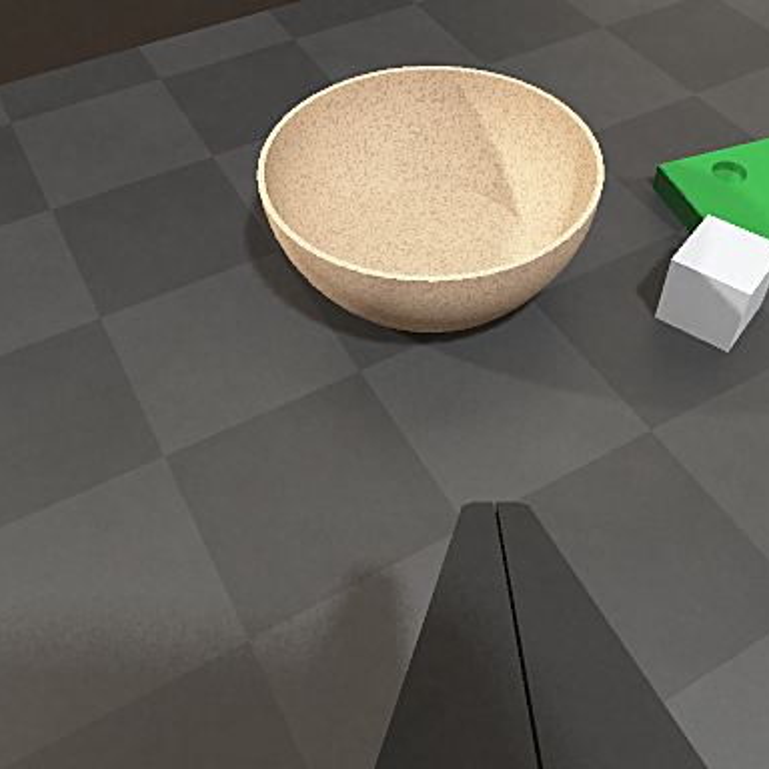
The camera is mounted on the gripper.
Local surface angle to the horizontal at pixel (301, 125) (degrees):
83°
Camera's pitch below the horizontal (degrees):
51°
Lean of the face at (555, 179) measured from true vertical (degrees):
25°
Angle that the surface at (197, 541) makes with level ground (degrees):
0°
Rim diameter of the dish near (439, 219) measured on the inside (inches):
4 inches
